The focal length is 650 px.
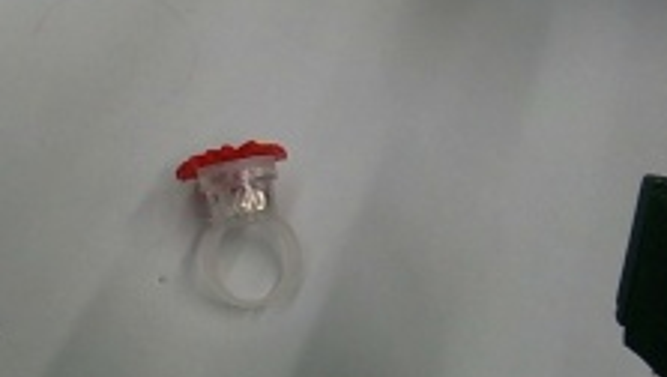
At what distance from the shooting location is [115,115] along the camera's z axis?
144 millimetres

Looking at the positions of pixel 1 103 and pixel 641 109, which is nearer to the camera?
pixel 1 103

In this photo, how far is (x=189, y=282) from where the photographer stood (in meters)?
0.132

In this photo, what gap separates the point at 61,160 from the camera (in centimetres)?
13.5

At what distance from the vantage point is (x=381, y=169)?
161 millimetres

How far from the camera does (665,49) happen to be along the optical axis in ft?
0.710

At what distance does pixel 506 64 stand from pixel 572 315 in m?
0.073

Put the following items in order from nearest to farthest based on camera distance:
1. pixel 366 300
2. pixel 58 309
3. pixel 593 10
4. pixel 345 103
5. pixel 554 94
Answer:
pixel 58 309
pixel 366 300
pixel 345 103
pixel 554 94
pixel 593 10

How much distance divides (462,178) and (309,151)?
3.9 cm

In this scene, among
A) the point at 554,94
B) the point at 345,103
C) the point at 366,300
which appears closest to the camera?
the point at 366,300

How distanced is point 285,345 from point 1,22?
4.00 inches

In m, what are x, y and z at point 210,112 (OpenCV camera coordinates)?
(-0.030, -0.018, 0.153)

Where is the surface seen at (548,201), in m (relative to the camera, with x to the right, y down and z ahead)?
(0.053, 0.003, 0.172)

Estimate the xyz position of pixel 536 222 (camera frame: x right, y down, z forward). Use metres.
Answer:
(0.049, 0.008, 0.168)

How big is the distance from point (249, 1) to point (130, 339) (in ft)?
0.315

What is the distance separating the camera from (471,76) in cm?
18.5

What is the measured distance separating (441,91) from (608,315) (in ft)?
0.222

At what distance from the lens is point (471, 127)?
0.176 m

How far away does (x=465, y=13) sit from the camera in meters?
0.197

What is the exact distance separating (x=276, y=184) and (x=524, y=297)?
6.2cm

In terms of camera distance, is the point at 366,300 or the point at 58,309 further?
the point at 366,300

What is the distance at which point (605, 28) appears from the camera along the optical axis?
21.3 cm

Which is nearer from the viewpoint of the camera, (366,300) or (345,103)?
(366,300)
